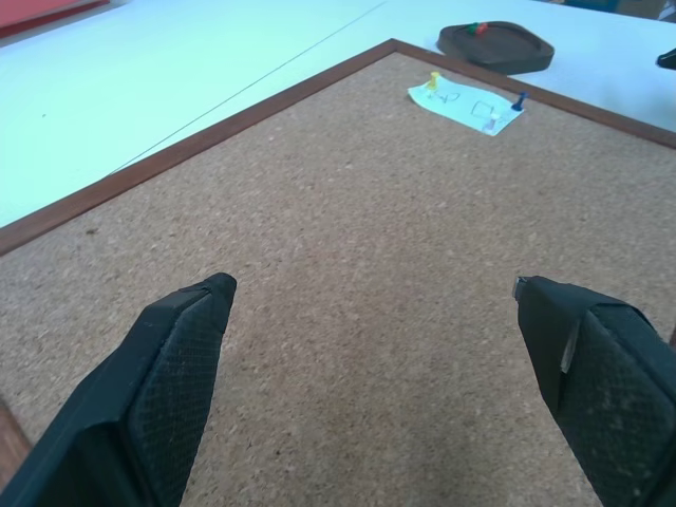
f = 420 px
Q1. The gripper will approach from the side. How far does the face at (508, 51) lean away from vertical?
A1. About 88 degrees

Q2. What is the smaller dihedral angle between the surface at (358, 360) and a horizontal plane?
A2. About 0 degrees

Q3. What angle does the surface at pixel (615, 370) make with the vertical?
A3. About 3 degrees

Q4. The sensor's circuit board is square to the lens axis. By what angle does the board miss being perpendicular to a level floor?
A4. About 46 degrees

